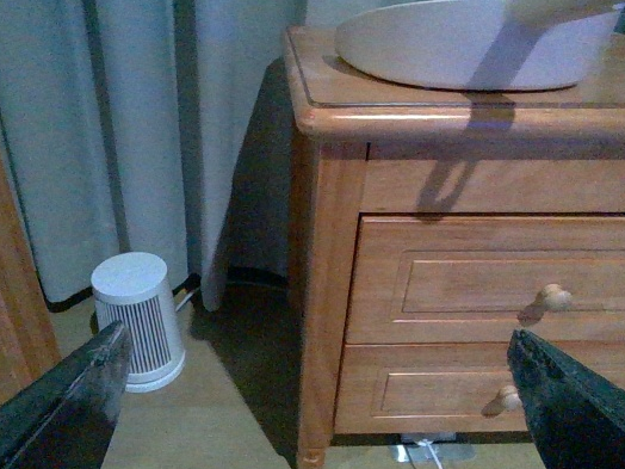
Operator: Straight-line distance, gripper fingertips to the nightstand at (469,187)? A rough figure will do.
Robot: ~32 cm
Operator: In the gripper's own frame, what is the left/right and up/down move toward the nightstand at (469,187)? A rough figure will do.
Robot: right by 15 cm, down by 8 cm
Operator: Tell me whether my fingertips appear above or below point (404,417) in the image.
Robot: above
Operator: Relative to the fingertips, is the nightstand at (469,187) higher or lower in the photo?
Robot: higher
